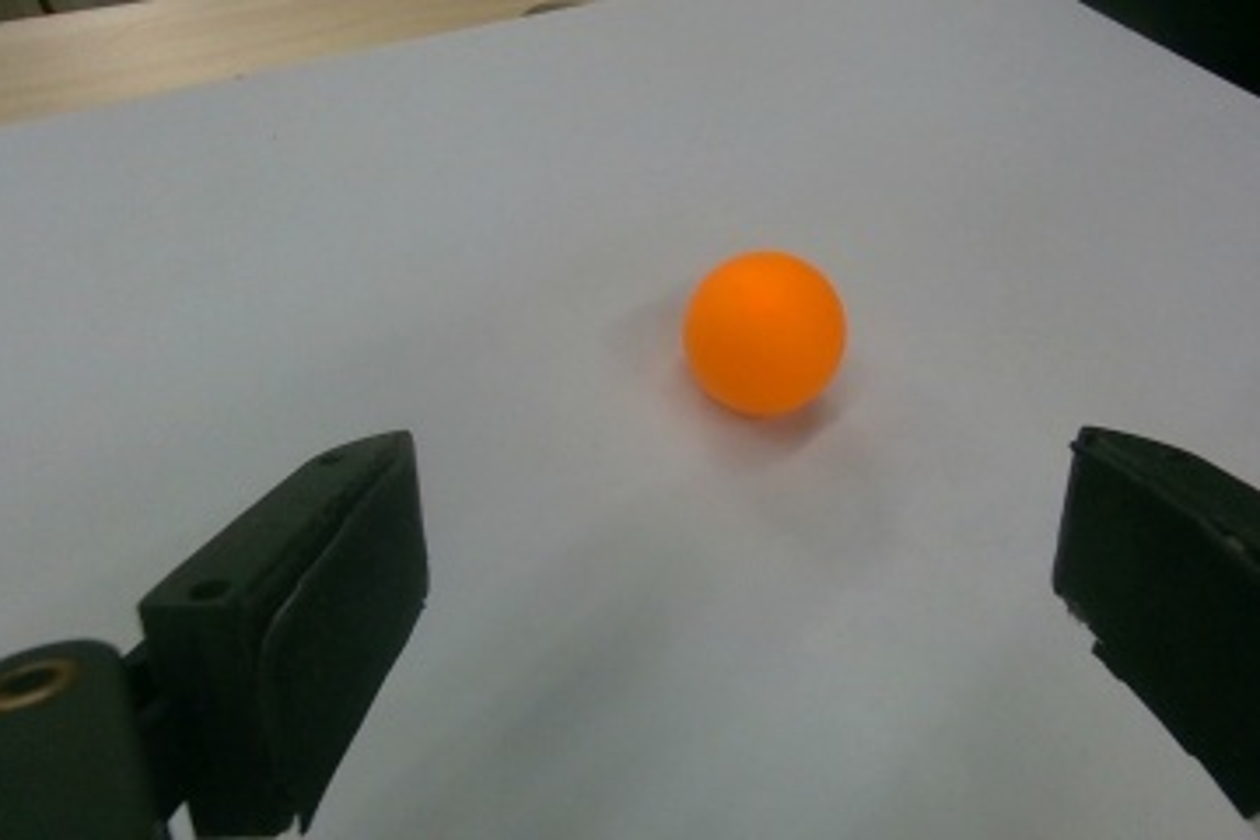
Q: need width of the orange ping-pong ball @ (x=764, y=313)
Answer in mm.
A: 38 millimetres, roughly.
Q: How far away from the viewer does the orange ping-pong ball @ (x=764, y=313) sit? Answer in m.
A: The camera is 0.173 metres from the orange ping-pong ball @ (x=764, y=313).
